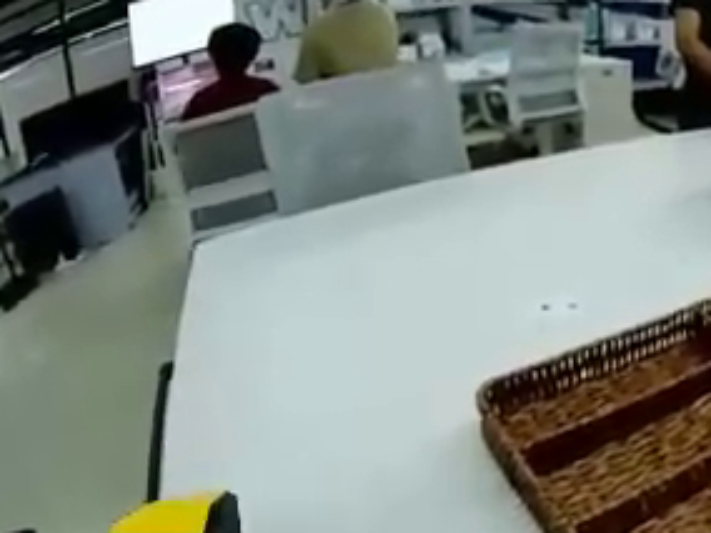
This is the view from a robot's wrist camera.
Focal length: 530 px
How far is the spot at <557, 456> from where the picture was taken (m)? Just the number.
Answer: 0.383
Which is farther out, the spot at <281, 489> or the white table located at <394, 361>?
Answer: white table located at <394, 361>
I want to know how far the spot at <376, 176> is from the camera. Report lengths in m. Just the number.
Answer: 1.211
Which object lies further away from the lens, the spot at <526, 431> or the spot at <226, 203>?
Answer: spot at <226, 203>
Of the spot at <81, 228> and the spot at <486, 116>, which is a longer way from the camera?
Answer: spot at <81, 228>
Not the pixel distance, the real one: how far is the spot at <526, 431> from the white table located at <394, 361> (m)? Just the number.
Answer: 0.176
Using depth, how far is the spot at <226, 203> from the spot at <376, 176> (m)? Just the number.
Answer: 1.009
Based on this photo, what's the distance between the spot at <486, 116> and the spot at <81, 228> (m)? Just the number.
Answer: 3.144
